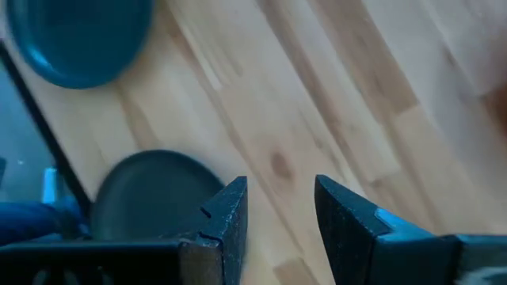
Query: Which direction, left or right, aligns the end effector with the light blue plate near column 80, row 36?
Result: Left.
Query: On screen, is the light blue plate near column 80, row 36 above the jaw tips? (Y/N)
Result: Y.
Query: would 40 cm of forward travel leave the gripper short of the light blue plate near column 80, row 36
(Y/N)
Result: N.
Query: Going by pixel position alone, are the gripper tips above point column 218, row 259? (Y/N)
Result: Y.
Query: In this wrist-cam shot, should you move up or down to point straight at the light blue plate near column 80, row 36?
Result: Up.
